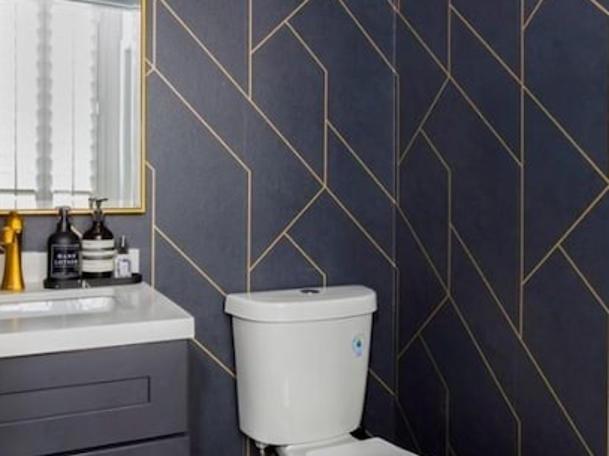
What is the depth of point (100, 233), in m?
1.553
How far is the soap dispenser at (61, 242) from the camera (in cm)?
150.7
